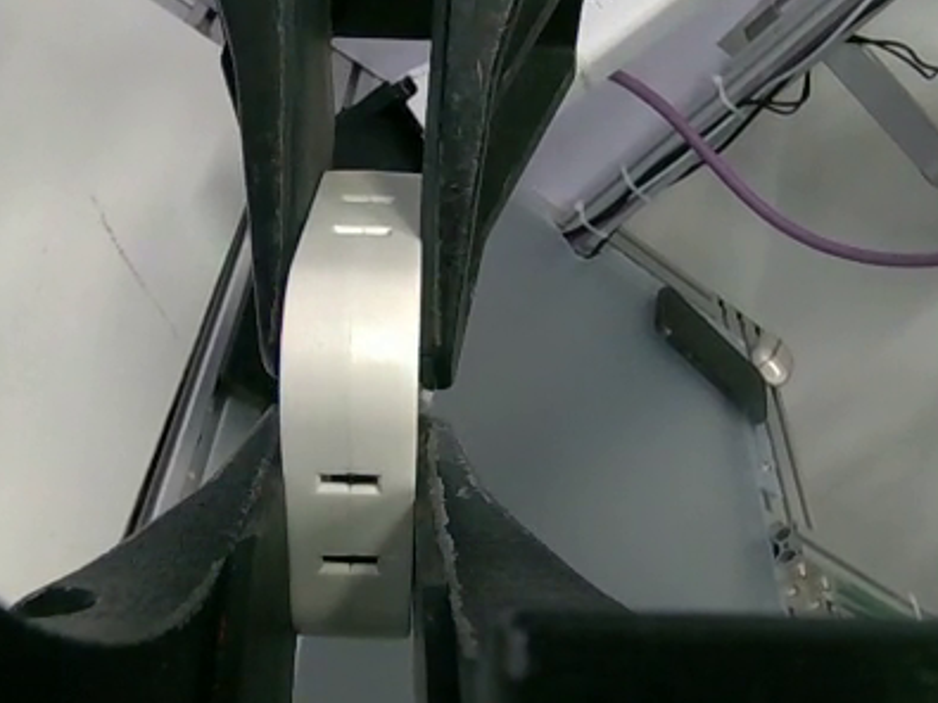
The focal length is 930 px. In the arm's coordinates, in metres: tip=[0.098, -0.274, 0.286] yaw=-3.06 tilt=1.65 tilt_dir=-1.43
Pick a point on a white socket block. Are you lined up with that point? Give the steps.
White socket block: pixel (350, 423)
Spot straight below the gripper: (363, 432)
Error right in the picture ≈ -0.018 m
Error up in the picture ≈ -0.024 m
Picture right, in the arm's axes = (cos(yaw), sin(yaw)) = (cos(-3.06), sin(-3.06)) = (-0.997, -0.082)
Picture up, in the arm's axes = (-sin(yaw), cos(yaw)) = (0.082, -0.997)
Move = error right × picture right + error up × picture up = -0.018 × (-0.997, -0.082) + (-0.024) × (0.082, -0.997) = (0.016, 0.025) m
New position = tip + move = (0.098, -0.274) + (0.016, 0.025) = (0.114, -0.249) m
Distance to move = √(0.016² + 0.025²) = 0.030 m
Lined up (within 0.02 m)? 0.030 ≥ 0.02, so no
